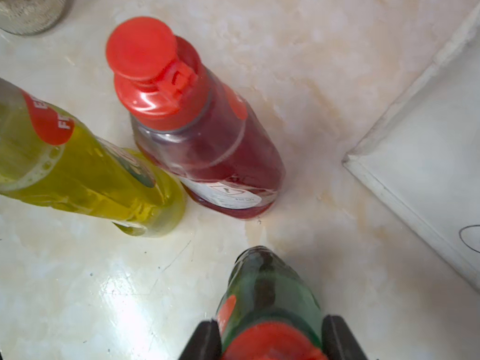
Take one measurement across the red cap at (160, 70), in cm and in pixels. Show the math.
True size: about 2.8 cm
Opposite edges: (116, 91), (197, 54)
Size in the image = sqrt((197 - 116)^2 + (91 - 54)^2) = 89 px
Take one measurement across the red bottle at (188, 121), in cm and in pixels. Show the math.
True size: about 4.2 cm
Opposite edges: (150, 158), (226, 85)
Size in the image = sqrt((226 - 150)^2 + (158 - 85)^2) = 105 px
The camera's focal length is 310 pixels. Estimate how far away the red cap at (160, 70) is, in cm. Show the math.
Distance = focal length * true size / size in the image = 310 * 2.8 / 89 = 9.8 cm
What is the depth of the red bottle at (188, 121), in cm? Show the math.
Distance = focal length * true size / size in the image = 310 * 4.2 / 105 = 12.4 cm
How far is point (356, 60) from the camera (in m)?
0.33
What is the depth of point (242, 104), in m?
0.14
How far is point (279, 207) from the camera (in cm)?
28.5
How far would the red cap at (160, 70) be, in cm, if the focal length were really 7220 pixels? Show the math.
Distance = focal length * true size / size in the image = 7220 * 2.8 / 89 = 227.1 cm
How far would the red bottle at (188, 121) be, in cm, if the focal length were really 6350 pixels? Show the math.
Distance = focal length * true size / size in the image = 6350 * 4.2 / 105 = 254.0 cm
